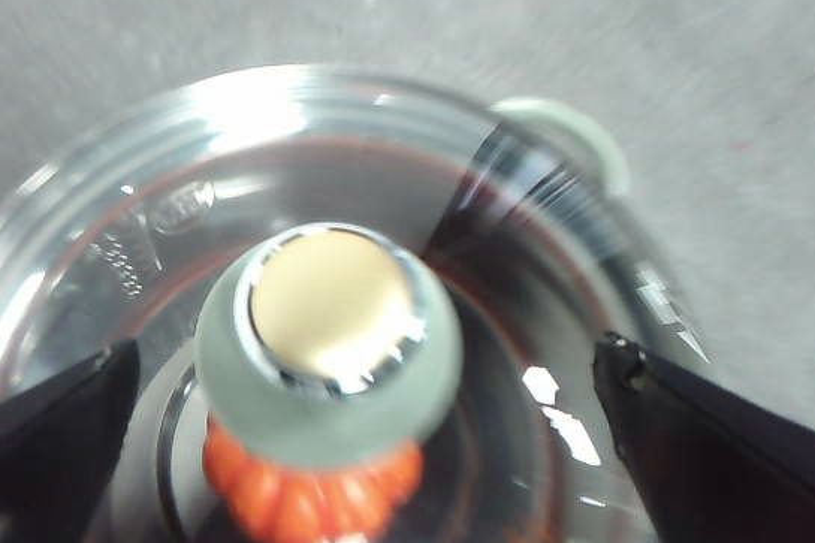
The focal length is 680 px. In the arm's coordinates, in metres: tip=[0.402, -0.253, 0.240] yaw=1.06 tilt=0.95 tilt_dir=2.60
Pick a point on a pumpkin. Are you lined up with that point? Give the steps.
Pumpkin: at (290, 510)
Going straight down, the gripper lands at: (362, 433)
Error right in the picture ≈ -0.023 m
Error up in the picture ≈ -0.004 m
Picture right, in the arm's axes = (cos(yaw), sin(yaw)) = (cos(1.06), sin(1.06)) = (0.489, 0.872)
Picture up, in the arm's axes = (-sin(yaw), cos(yaw)) = (-0.872, 0.489)
Move = error right × picture right + error up × picture up = -0.023 × (0.489, 0.872) + (-0.004) × (-0.872, 0.489) = (-0.008, -0.022) m
New position = tip + move = (0.402, -0.253) + (-0.008, -0.022) = (0.394, -0.275) m
Distance to move = √((-0.008)² + (-0.022)²) = 0.023 m
Lined up (within 0.02 m)? 0.023 ≥ 0.02, so no
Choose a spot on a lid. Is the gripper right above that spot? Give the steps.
Lid: at (111, 249)
Going straight down, the gripper lands at: (362, 433)
Error right in the picture ≈ -0.091 m
Error up in the picture ≈ 0.079 m
Picture right, in the arm's axes = (cos(yaw), sin(yaw)) = (cos(1.06), sin(1.06)) = (0.489, 0.872)
Picture up, in the arm's axes = (-sin(yaw), cos(yaw)) = (-0.872, 0.489)
Move = error right × picture right + error up × picture up = -0.091 × (0.489, 0.872) + 0.079 × (-0.872, 0.489) = (-0.113, -0.041) m
New position = tip + move = (0.402, -0.253) + (-0.113, -0.041) = (0.289, -0.294) m
Distance to move = √((-0.113)² + (-0.041)²) = 0.120 m
Lined up (within 0.02 m)? 0.120 ≥ 0.02, so no
